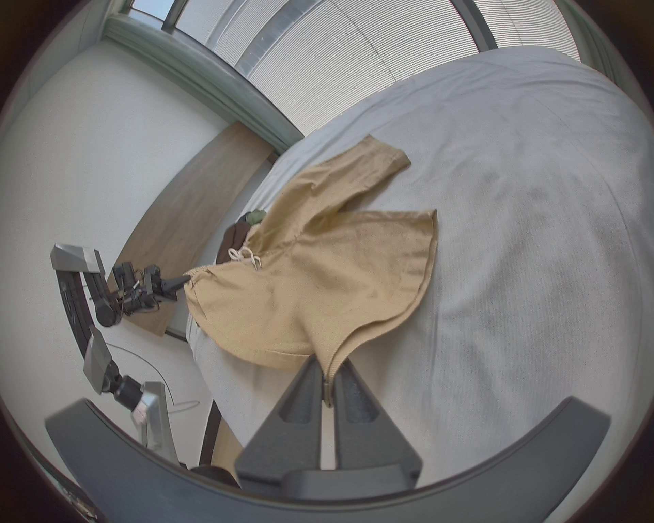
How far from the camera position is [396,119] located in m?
0.37

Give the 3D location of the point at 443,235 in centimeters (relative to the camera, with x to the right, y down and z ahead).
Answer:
(12.6, -2.8, 16.7)

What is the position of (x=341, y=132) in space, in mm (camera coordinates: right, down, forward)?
(57, -494, 585)

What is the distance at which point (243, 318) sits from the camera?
243mm

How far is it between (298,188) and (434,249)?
340mm

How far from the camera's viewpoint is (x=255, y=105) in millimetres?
921

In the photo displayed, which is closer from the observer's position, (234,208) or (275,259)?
(275,259)

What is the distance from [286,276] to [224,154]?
1.22 metres

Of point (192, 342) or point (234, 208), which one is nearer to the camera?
point (192, 342)

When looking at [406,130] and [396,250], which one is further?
[406,130]

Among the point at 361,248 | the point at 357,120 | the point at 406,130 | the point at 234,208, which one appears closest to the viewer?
the point at 361,248

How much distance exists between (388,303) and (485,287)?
0.09m

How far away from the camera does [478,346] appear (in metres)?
0.10

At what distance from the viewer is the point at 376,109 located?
0.51 m

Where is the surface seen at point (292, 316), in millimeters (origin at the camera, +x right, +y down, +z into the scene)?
(-42, 68, 212)

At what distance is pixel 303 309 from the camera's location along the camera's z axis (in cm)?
20.8

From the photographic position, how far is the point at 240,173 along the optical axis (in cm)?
107.2

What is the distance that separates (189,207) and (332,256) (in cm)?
103.6

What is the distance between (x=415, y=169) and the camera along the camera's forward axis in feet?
0.78

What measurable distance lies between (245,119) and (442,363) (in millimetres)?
1618

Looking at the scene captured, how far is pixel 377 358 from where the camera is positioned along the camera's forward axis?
154 mm

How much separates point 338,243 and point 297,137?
1.30m

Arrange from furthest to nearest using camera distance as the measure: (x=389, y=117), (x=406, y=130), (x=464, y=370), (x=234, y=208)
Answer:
(x=234, y=208) > (x=389, y=117) > (x=406, y=130) > (x=464, y=370)
